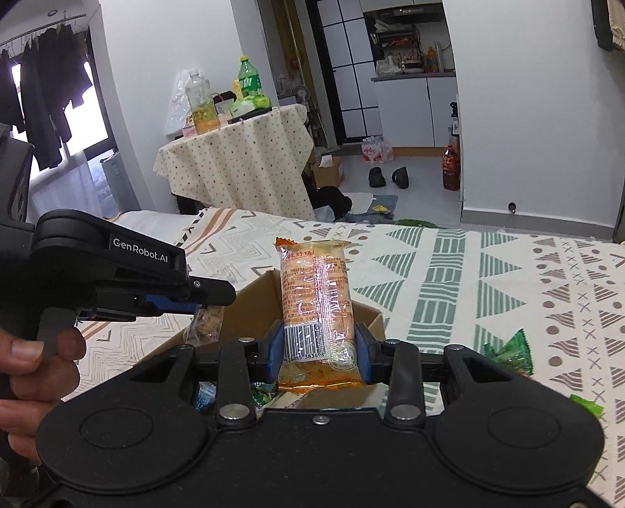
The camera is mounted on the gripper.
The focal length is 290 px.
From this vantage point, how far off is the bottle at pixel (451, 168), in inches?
64.0 inches
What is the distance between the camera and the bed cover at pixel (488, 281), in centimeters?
37.1 centimeters
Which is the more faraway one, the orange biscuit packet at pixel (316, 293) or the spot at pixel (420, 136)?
The spot at pixel (420, 136)
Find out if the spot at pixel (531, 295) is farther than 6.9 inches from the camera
Yes
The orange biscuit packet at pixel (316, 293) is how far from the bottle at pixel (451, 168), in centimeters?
178.7 centimeters
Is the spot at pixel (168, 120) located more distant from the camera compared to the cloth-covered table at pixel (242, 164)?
Yes
